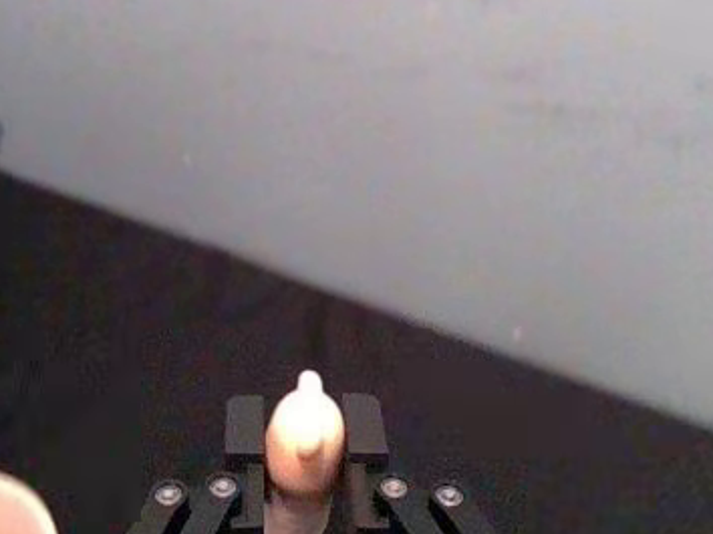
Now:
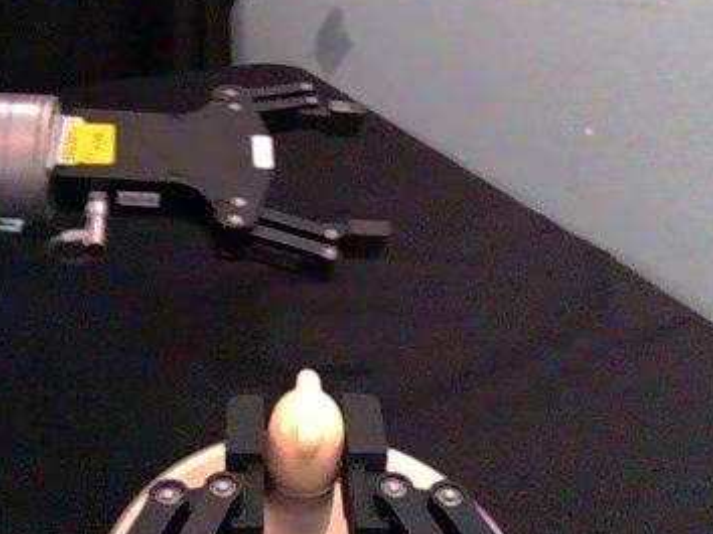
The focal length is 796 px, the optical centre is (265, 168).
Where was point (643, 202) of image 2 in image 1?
[237, 203]
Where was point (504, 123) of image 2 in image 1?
[131, 166]
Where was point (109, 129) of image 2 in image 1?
out of view
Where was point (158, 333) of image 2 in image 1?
out of view
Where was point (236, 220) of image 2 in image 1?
out of view
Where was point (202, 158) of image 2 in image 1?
out of view
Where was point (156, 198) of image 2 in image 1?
out of view
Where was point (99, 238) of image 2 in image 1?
out of view
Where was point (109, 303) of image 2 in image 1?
out of view
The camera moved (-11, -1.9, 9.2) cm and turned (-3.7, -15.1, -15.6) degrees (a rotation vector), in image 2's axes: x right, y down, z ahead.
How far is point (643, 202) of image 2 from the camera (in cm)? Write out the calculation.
Match in image 1: (237, 203)
Lens distortion: small
Without the rotation = (237, 203) rotated by (3.7, 15.1, 15.6) degrees = (446, 172)
Parallax in x = 446 − 643 = -197 px
Pixels from centre = 446 − 265 = 181 px
Depth = (focal length × move right − pixels from centre × move ahead) / parallax = (796 × (-11) − 181 × 9.2) / (-197) = (-8756 − 1665.2) / (-197) = -10421.2 / (-197) = 52.9 cm
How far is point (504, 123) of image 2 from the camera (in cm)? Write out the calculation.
Match in image 1: (131, 166)
Lens distortion: small
Without the rotation = (131, 166) rotated by (3.7, 15.1, 15.6) degrees = (352, 108)
Parallax in x = 352 − 504 = -152 px
Pixels from centre = 352 − 265 = 87 px
Depth = (focal length × move right − pixels from centre × move ahead) / parallax = (796 × (-11) − 87 × 9.2) / (-152) = (-8756 − 800.4) / (-152) = -9556.4 / (-152) = 62.9 cm
